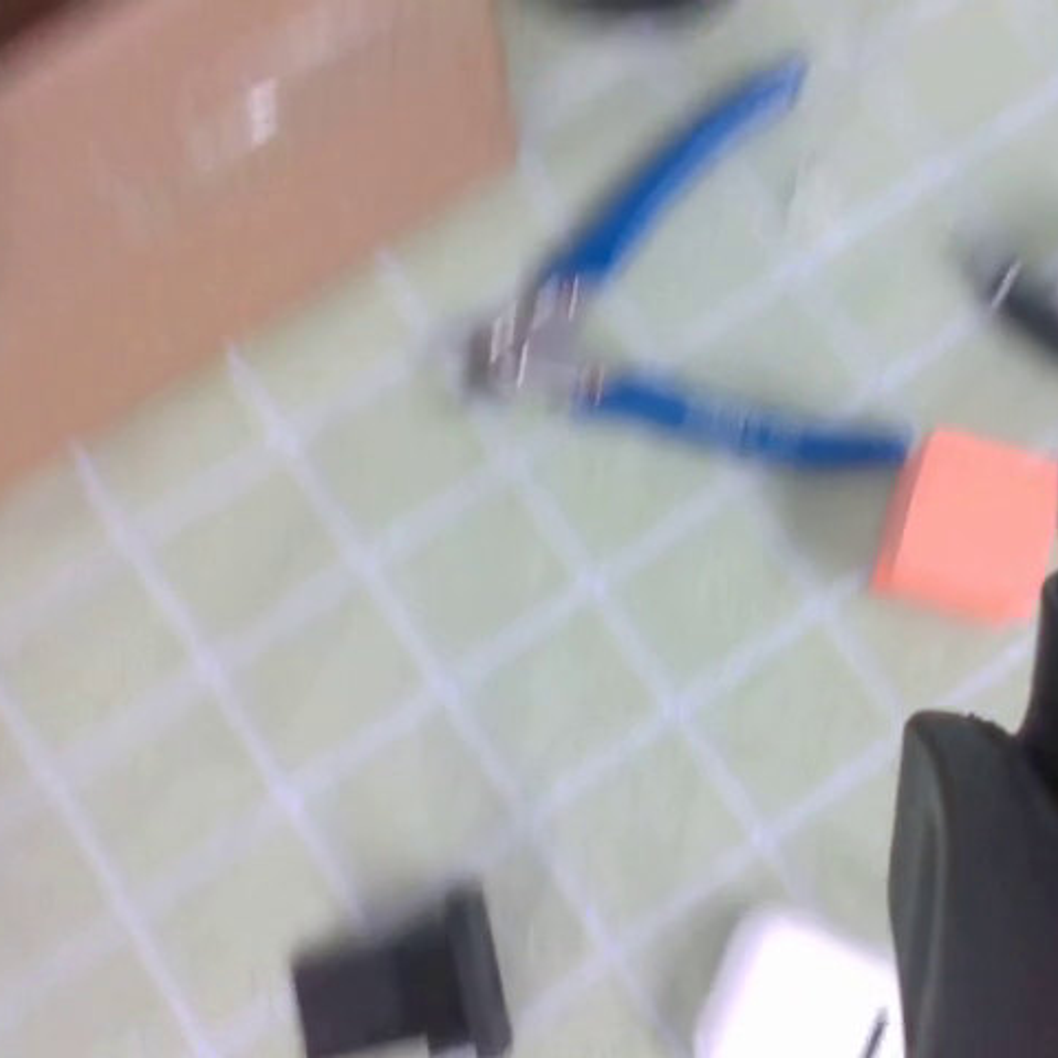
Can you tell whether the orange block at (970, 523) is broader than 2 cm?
yep
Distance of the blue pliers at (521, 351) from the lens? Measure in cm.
38.2
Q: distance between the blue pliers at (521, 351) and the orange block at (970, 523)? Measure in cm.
13.6
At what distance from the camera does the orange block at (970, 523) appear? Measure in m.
0.326
